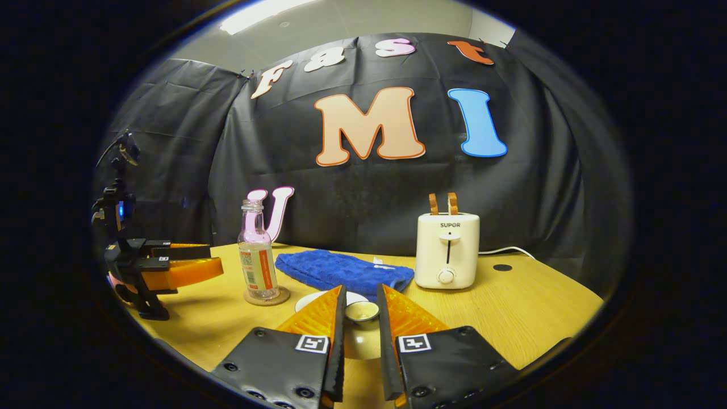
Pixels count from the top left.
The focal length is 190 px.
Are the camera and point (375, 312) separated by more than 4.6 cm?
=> yes
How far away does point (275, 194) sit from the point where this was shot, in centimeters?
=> 74.5 cm
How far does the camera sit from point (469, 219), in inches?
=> 11.4 in
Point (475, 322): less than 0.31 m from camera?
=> yes
